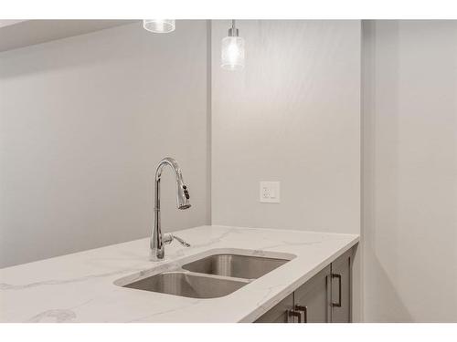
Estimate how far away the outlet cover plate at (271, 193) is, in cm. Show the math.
Opposite edges: (269, 181), (269, 203)
Real size ≈ 10.9 cm
Apparent size = 203 - 181 = 22 px
Focal length ≈ 430 px
Distance from the camera = focal length · real size / apparent size = 430 · 10.9 / 22 = 213.0 cm
